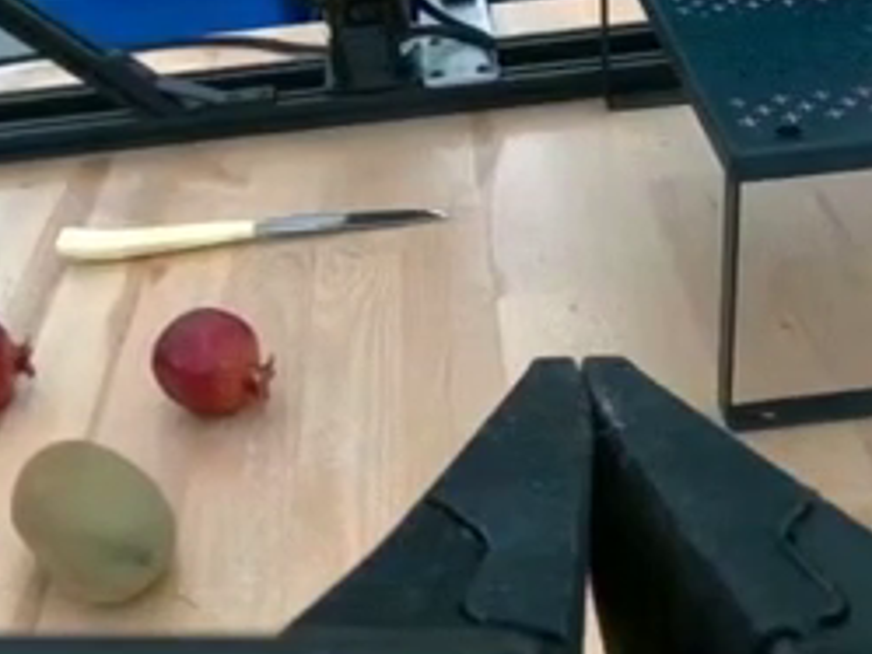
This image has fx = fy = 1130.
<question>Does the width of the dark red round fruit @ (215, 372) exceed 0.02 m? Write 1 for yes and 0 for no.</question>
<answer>1</answer>
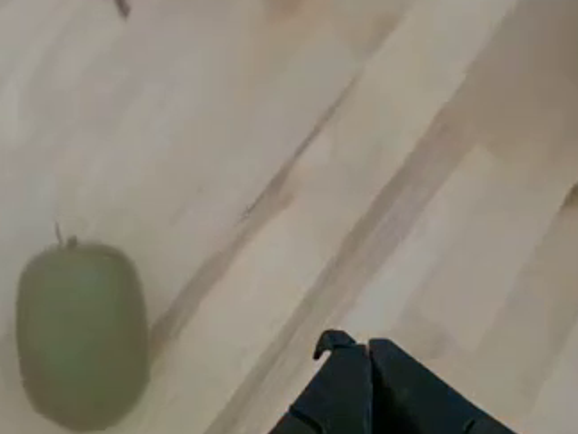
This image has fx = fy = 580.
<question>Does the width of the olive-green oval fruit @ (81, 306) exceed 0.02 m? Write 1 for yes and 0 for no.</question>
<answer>1</answer>
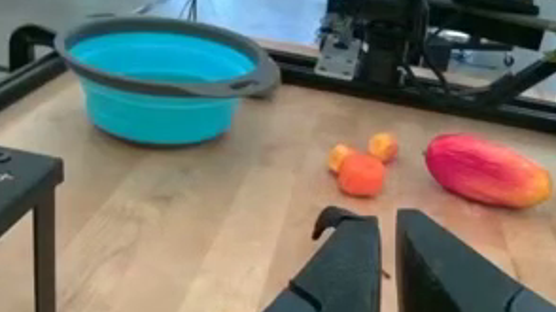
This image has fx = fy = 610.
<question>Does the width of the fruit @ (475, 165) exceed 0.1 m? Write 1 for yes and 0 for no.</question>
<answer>0</answer>
